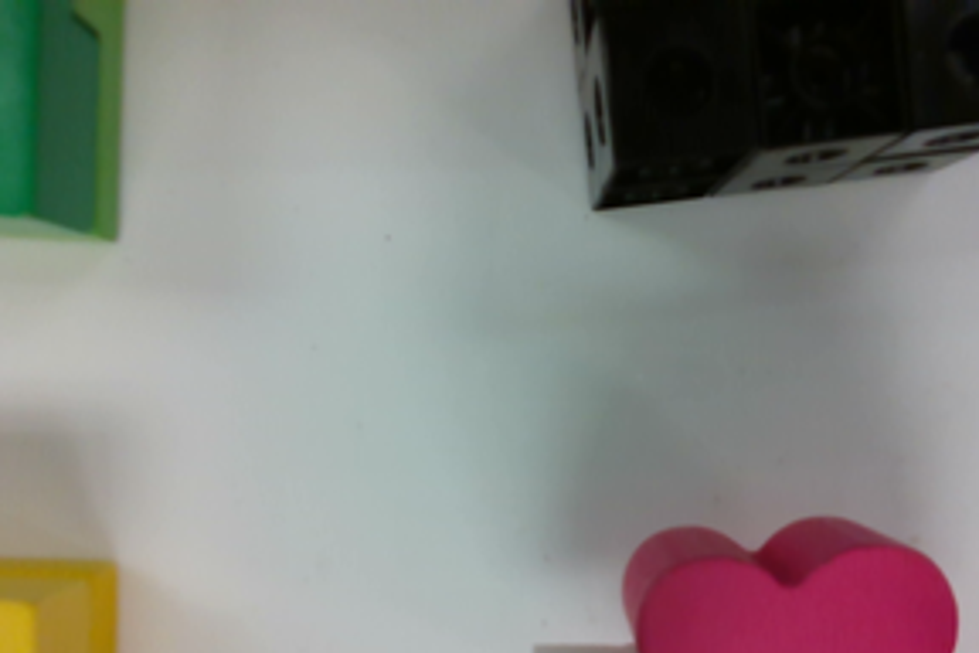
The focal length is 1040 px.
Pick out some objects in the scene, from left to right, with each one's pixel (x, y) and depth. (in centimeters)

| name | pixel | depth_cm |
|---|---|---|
| green plastic block | [62, 76] | 14.6 |
| black plastic cube block | [664, 83] | 13.5 |
| black plastic cube block | [827, 73] | 13.6 |

